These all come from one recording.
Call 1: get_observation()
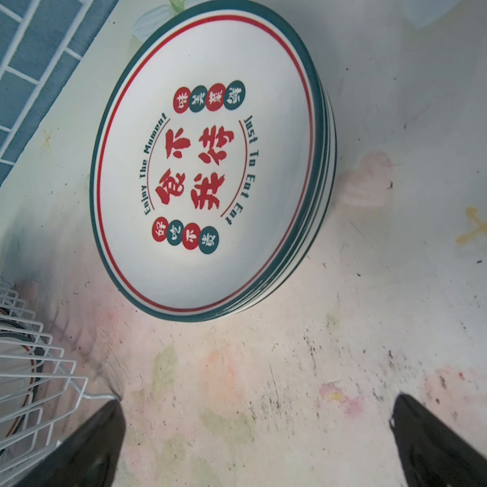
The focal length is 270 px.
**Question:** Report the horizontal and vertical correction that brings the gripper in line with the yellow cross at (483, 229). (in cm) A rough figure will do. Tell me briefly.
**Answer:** Translate 12 centimetres right and 3 centimetres up.

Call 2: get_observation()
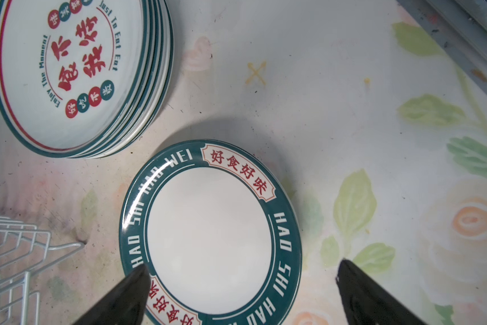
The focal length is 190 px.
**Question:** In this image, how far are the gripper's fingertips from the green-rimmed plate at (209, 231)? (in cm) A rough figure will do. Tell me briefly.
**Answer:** That's about 11 centimetres.

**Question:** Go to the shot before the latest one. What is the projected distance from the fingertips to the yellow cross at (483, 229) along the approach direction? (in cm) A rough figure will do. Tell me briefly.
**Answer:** Around 7 centimetres to go.

